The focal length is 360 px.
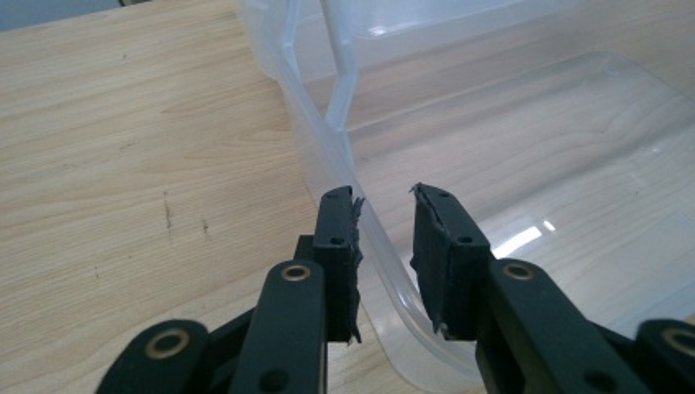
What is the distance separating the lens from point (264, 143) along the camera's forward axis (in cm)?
30.8

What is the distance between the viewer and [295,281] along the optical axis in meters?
0.067

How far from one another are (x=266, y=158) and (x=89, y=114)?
0.479ft

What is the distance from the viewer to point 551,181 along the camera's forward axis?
0.275 m

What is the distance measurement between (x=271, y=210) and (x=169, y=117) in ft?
0.439

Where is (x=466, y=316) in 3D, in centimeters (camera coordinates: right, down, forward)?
(2.6, 2.6, 7.8)

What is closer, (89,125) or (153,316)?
(153,316)

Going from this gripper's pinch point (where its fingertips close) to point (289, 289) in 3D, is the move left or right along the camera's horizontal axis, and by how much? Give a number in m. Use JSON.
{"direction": "left", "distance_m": 0.020}

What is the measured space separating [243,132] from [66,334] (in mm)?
193

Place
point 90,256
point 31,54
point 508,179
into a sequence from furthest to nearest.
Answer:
point 31,54 → point 508,179 → point 90,256

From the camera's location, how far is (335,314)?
79 mm

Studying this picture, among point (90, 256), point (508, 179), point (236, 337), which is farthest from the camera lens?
point (508, 179)

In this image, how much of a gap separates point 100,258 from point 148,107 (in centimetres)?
15.7

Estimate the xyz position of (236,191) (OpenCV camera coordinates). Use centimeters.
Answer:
(-8.2, -0.4, 26.2)

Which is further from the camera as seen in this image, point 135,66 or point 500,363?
point 135,66

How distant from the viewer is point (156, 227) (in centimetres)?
22.5

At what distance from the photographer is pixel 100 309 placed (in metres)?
0.182

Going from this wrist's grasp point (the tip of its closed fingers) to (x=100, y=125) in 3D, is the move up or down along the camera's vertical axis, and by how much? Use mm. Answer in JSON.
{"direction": "up", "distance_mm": 63}

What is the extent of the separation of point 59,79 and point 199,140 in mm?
140

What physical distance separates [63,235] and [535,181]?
1.050ft

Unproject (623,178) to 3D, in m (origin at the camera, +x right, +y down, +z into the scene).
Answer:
(0.220, -0.015, 0.281)

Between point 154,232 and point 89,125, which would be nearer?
point 154,232

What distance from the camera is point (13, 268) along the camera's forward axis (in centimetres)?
18.8

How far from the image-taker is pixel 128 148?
0.268 metres

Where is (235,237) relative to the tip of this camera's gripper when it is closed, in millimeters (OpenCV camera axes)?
(-84, 19, 120)

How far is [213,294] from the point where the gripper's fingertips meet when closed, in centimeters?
13.3

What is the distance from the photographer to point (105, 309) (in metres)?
0.183
